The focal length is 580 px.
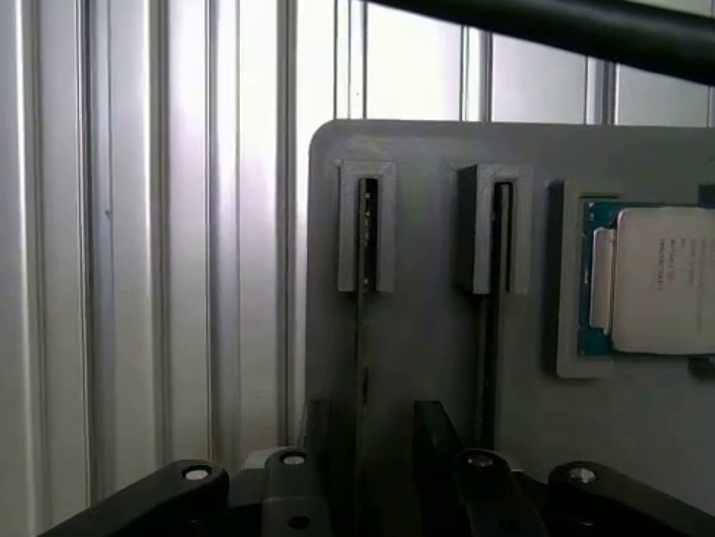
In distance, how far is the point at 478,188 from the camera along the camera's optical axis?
15.4cm

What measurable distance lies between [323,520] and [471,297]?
10.4cm

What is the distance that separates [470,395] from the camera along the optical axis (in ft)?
0.593

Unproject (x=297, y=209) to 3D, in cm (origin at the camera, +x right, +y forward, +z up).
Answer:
(-1.9, 18.2, 1.9)

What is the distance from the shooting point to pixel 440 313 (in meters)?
0.179

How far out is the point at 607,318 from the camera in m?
0.169

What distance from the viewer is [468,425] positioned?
0.181m

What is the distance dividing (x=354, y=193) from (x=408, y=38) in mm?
62

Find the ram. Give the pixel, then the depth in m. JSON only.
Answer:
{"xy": [367, 234], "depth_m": 0.155}

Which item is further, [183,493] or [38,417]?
[38,417]

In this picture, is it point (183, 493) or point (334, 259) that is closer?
point (183, 493)

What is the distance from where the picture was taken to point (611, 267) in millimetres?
168

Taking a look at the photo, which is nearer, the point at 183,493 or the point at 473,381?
the point at 183,493

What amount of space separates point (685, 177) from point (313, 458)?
0.143 m

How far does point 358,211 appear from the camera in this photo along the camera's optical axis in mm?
151

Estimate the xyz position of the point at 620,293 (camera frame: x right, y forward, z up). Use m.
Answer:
(0.075, 0.168, -0.007)

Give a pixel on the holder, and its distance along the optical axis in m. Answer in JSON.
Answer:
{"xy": [433, 338], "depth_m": 0.179}

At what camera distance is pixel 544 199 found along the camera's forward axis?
17.7 cm

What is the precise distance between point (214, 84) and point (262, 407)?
105 mm

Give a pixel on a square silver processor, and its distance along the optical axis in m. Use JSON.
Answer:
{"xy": [674, 281], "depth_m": 0.168}
